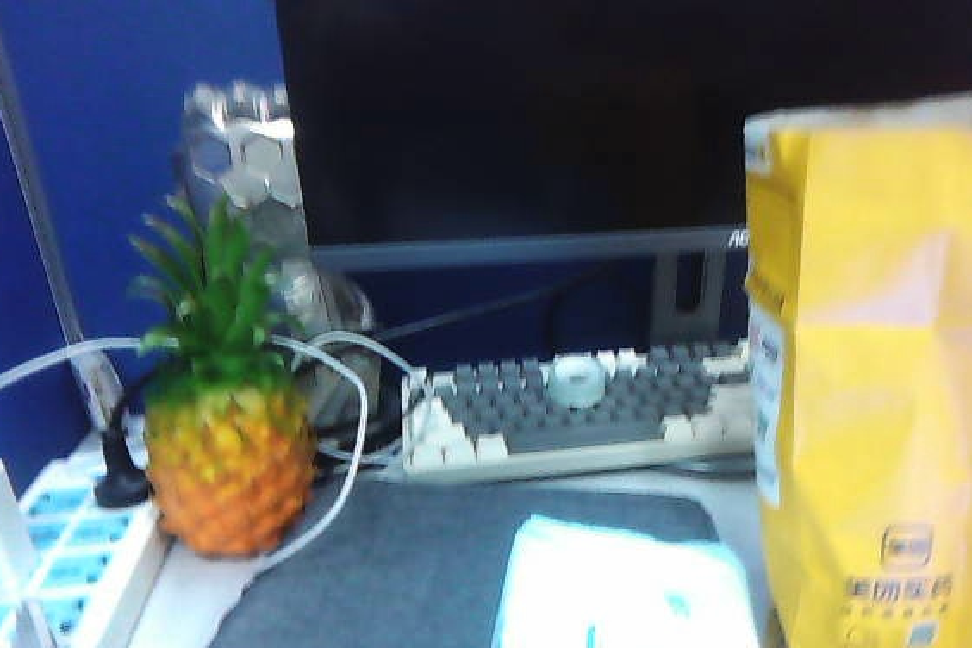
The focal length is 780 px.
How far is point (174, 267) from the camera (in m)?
0.455
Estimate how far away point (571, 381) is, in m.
0.629
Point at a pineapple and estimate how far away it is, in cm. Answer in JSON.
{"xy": [228, 431], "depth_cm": 46.8}
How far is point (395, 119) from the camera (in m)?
0.495
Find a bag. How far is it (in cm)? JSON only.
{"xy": [914, 228], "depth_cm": 27.6}
